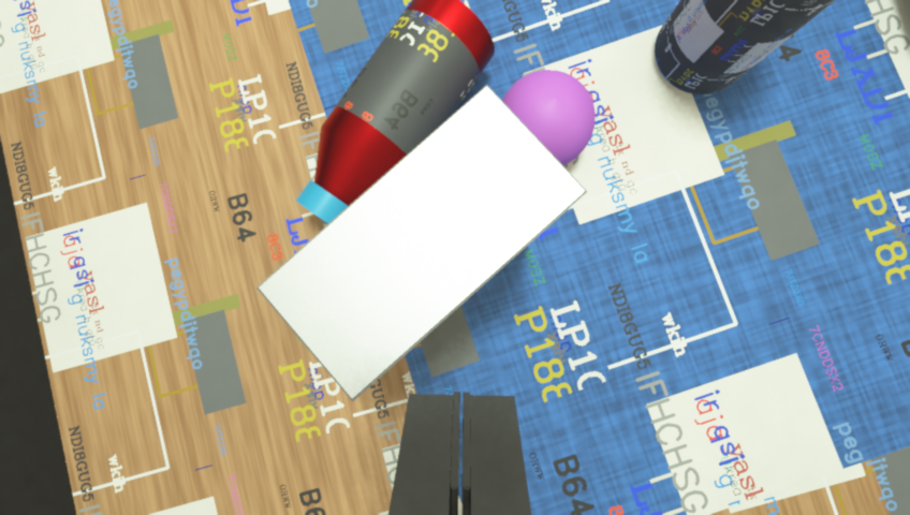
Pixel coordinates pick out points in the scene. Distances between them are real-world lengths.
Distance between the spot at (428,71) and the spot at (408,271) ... 13.8 cm
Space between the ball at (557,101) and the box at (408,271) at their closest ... 2.2 cm
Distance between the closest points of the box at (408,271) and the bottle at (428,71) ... 2.7 cm
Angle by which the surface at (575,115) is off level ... 30 degrees
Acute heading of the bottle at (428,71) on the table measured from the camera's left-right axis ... 55 degrees
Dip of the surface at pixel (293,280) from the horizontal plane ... 0 degrees
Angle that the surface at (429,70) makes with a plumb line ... 65 degrees
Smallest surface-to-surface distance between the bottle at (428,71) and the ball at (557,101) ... 1.9 cm
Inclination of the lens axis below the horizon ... 85 degrees
